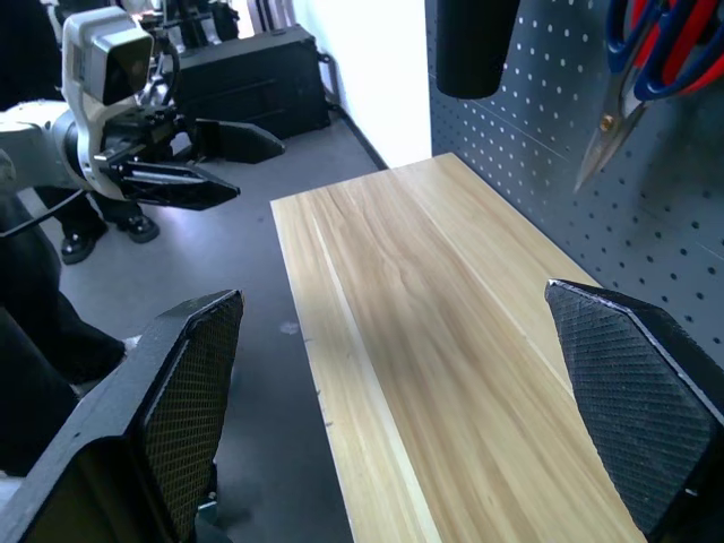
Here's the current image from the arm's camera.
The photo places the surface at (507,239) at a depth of 50 cm.
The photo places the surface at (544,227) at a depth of 50 cm.
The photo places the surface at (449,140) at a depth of 72 cm.
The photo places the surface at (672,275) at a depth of 34 cm.
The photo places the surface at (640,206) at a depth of 35 cm.
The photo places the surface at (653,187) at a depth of 34 cm.
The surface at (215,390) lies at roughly 8 cm from the camera.
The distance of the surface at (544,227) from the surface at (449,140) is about 28 cm.
